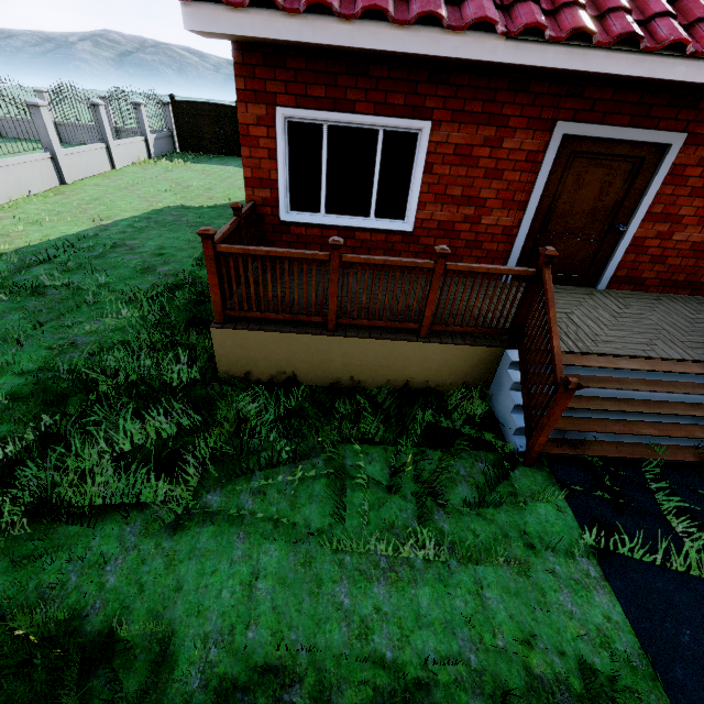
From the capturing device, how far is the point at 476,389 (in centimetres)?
461

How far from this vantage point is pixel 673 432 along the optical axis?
13.0 feet

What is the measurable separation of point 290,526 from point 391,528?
870 millimetres

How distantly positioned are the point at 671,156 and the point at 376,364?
4909mm

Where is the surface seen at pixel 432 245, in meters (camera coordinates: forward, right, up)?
(5.53, 1.27, 1.67)

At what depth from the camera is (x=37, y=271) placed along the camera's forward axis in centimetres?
655

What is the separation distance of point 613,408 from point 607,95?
153 inches

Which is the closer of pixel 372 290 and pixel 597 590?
pixel 597 590

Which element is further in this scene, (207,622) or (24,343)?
(24,343)

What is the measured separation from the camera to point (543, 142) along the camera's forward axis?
471cm

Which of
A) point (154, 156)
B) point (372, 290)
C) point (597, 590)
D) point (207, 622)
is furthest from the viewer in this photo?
point (154, 156)

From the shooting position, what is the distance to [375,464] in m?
3.60

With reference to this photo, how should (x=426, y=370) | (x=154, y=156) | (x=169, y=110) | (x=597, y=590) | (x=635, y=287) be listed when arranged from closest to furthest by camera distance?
(x=597, y=590), (x=426, y=370), (x=635, y=287), (x=154, y=156), (x=169, y=110)

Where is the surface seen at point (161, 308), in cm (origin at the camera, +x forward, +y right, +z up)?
(586, -318, 72)

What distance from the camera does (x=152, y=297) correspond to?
240 inches

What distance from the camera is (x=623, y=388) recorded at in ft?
13.2

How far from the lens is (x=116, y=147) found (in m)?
14.4

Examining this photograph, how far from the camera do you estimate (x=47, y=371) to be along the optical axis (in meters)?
4.39

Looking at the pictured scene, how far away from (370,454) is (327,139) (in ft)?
13.5

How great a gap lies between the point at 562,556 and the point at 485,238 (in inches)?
169

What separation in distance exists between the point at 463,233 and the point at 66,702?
6153 mm

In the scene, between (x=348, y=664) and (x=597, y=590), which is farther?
(x=597, y=590)

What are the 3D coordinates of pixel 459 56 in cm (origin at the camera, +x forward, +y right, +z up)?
(372, 113, 313)
